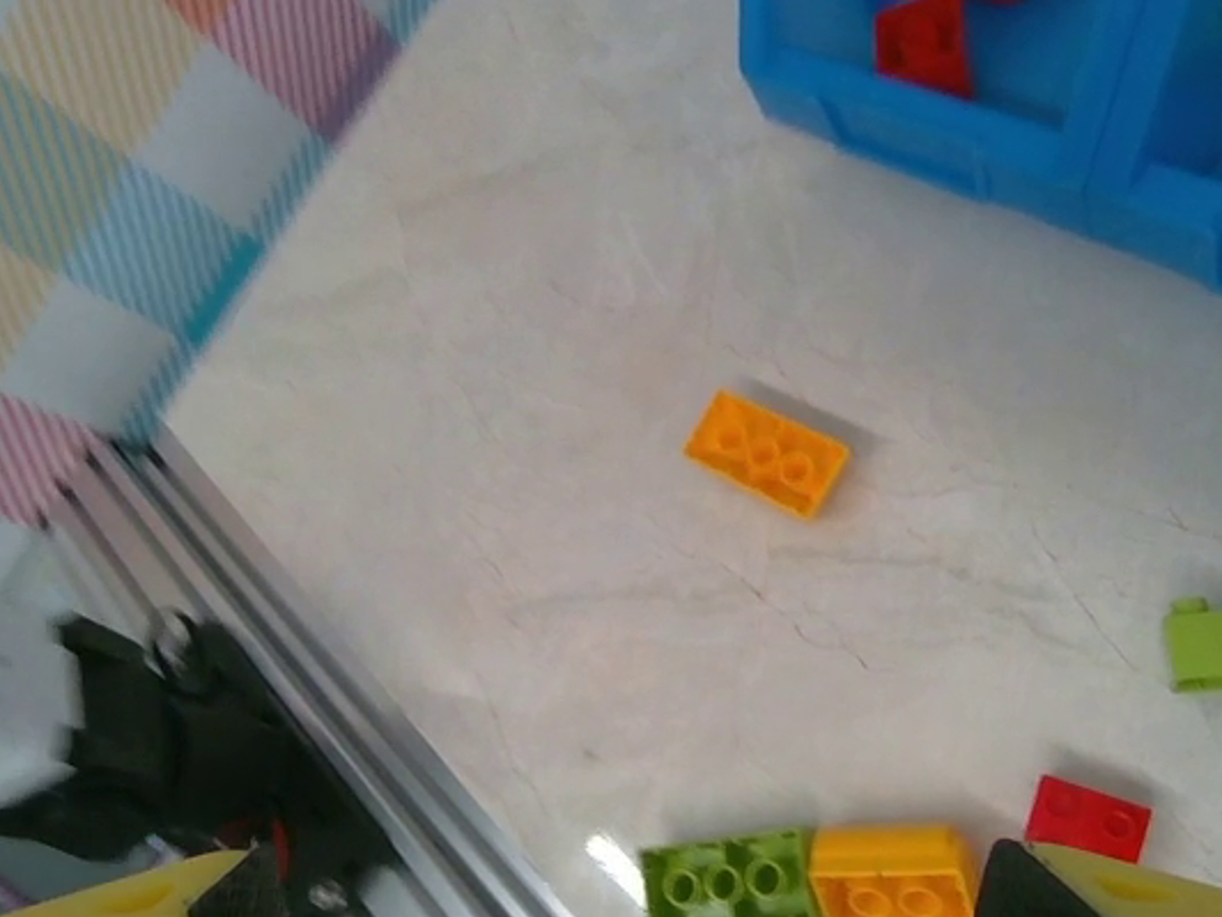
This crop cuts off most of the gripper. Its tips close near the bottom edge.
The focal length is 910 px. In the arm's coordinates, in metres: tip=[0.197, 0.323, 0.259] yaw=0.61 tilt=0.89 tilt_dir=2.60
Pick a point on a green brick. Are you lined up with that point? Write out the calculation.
Green brick: at (736, 879)
Spot straight below the gripper: (944, 870)
Gap right in the image ~ -0.074 m
Gap up in the image ~ -0.002 m
Image right, in the arm's axes = (cos(yaw), sin(yaw)) = (cos(0.61), sin(0.61)) = (0.820, 0.573)
Image up, in the arm's axes = (-sin(yaw), cos(yaw)) = (-0.573, 0.820)
Move = gap right * image right + gap up * image up = -0.074 * (0.820, 0.573) + (-0.002) * (-0.573, 0.820) = (-0.060, -0.044) m
Target = tip + move = (0.197, 0.323) + (-0.060, -0.044) = (0.137, 0.279) m
Length of the move = sqrt((-0.060)**2 + (-0.044)**2) = 0.074 m
Lined up (within 0.02 m)? 0.074 >= 0.02, so no
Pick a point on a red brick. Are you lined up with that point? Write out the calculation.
Red brick: at (1087, 819)
Spot straight below the gripper: (944, 870)
Gap right in the image ~ 0.041 m
Gap up in the image ~ 0.014 m
Image right, in the arm's axes = (cos(yaw), sin(yaw)) = (cos(0.61), sin(0.61)) = (0.820, 0.573)
Image up, in the arm's axes = (-sin(yaw), cos(yaw)) = (-0.573, 0.820)
Move = gap right * image right + gap up * image up = 0.041 * (0.820, 0.573) + 0.014 * (-0.573, 0.820) = (0.026, 0.035) m
Target = tip + move = (0.197, 0.323) + (0.026, 0.035) = (0.223, 0.358) m
Length of the move = sqrt(0.026**2 + 0.035**2) = 0.044 m
Lined up (within 0.02 m)? 0.044 >= 0.02, so no
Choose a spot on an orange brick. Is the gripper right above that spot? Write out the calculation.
Orange brick: at (768, 451)
Spot straight below the gripper: (944, 870)
Gap right in the image ~ -0.050 m
Gap up in the image ~ 0.157 m
Image right, in the arm's axes = (cos(yaw), sin(yaw)) = (cos(0.61), sin(0.61)) = (0.820, 0.573)
Image up, in the arm's axes = (-sin(yaw), cos(yaw)) = (-0.573, 0.820)
Move = gap right * image right + gap up * image up = -0.050 * (0.820, 0.573) + 0.157 * (-0.573, 0.820) = (-0.131, 0.100) m
Target = tip + move = (0.197, 0.323) + (-0.131, 0.100) = (0.066, 0.423) m
Length of the move = sqrt((-0.131)**2 + 0.100**2) = 0.165 m
Lined up (within 0.02 m)? 0.165 >= 0.02, so no
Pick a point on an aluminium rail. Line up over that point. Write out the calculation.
Aluminium rail: at (419, 805)
Spot straight below the gripper: (944, 870)
Gap right in the image ~ -0.237 m
Gap up in the image ~ 0.030 m
Image right, in the arm's axes = (cos(yaw), sin(yaw)) = (cos(0.61), sin(0.61)) = (0.820, 0.573)
Image up, in the arm's axes = (-sin(yaw), cos(yaw)) = (-0.573, 0.820)
Move = gap right * image right + gap up * image up = -0.237 * (0.820, 0.573) + 0.030 * (-0.573, 0.820) = (-0.212, -0.111) m
Target = tip + move = (0.197, 0.323) + (-0.212, -0.111) = (-0.015, 0.212) m
Length of the move = sqrt((-0.212)**2 + (-0.111)**2) = 0.239 m
Lined up already (within 0.02 m)? 0.239 >= 0.02, so no
